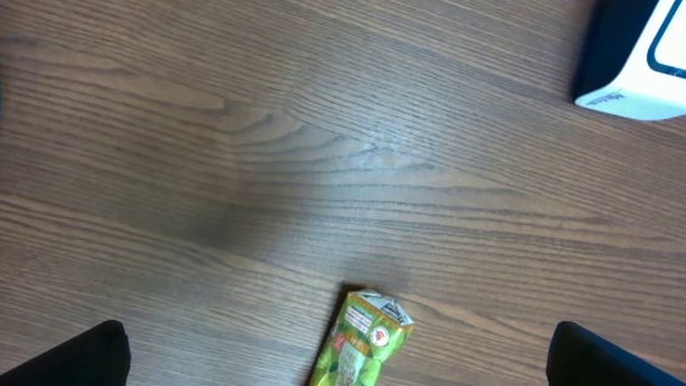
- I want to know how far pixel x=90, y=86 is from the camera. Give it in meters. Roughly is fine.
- 0.31 m
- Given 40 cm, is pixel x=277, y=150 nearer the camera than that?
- yes
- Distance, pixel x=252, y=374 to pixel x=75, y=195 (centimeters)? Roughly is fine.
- 21 cm
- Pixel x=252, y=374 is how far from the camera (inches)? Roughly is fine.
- 14 in
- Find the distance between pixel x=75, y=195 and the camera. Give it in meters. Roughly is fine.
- 0.31 m
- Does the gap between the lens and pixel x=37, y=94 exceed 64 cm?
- no
